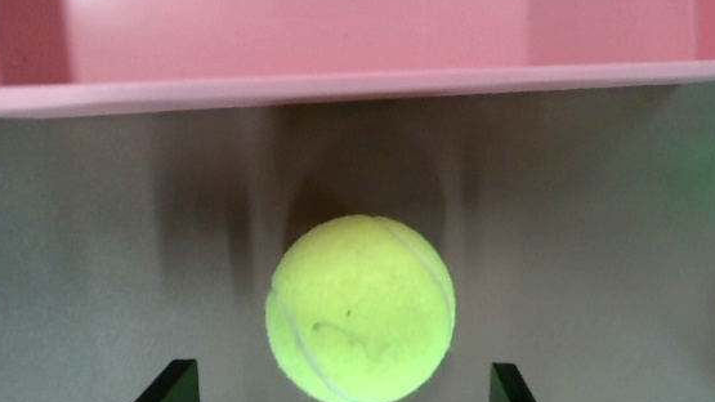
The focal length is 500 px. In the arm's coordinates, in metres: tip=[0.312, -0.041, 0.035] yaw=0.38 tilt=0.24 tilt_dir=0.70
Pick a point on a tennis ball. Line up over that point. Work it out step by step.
Tennis ball: at (360, 312)
Where the gripper would land: (349, 374)
Error right in the image ~ 0.001 m
Error up in the image ~ 0.025 m
Image right, in the arm's axes = (cos(yaw), sin(yaw)) = (cos(0.38), sin(0.38)) = (0.929, 0.371)
Image up, in the arm's axes = (-sin(yaw), cos(yaw)) = (-0.371, 0.929)
Move = error right * image right + error up * image up = 0.001 * (0.929, 0.371) + 0.025 * (-0.371, 0.929) = (-0.008, 0.024) m
Target = tip + move = (0.312, -0.041) + (-0.008, 0.024) = (0.304, -0.017) m
Length of the move = sqrt((-0.008)**2 + 0.024**2) = 0.025 m
Lined up before moving (within 0.02 m)? 0.025 >= 0.02, so no
